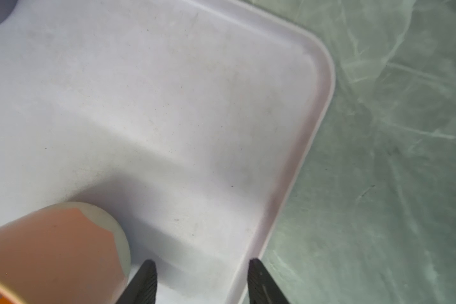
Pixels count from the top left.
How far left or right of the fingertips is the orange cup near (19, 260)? 8.0 cm to the left
